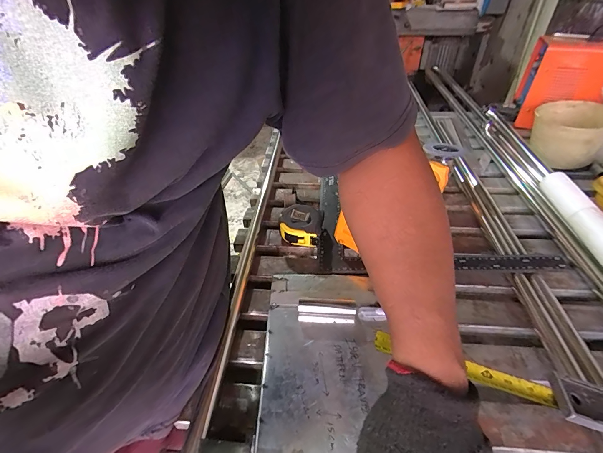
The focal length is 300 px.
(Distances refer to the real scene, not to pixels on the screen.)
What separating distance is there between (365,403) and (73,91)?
1.333ft

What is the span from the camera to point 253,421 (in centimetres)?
36.5

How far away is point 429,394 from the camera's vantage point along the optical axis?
8.12 inches

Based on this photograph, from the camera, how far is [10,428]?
0.207 m

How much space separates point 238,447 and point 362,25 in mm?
387

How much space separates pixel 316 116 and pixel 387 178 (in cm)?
8.6

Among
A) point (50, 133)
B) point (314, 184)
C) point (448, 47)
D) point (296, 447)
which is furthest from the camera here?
point (448, 47)

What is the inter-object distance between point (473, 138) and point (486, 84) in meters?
1.760

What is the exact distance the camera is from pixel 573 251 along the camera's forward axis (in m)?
0.515

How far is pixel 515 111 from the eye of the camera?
97.7 centimetres

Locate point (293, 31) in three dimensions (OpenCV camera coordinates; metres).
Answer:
(-0.005, -0.126, 0.196)

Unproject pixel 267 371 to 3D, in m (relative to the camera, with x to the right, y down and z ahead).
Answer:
(-0.045, 0.194, 0.407)

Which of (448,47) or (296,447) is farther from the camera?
(448,47)

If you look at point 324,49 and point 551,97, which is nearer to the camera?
point 324,49

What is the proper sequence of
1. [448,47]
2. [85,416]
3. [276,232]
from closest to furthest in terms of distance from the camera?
[85,416], [276,232], [448,47]

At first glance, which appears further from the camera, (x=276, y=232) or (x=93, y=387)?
(x=276, y=232)

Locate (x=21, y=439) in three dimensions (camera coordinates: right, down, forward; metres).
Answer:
(-0.199, 0.151, 0.217)

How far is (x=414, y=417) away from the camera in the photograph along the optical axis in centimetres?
20.6

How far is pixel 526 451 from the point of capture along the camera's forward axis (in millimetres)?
335

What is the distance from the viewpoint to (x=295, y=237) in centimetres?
57.3

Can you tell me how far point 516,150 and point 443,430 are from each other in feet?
2.566

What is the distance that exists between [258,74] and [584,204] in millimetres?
623

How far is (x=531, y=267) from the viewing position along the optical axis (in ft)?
1.570
